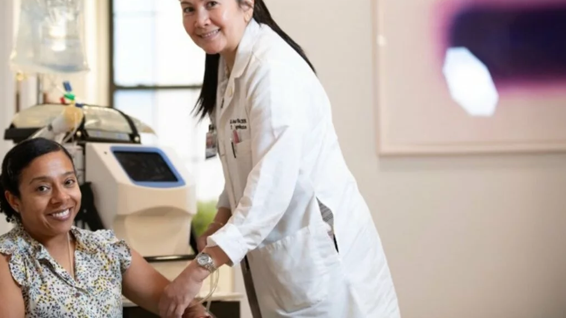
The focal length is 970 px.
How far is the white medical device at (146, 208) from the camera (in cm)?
256.8
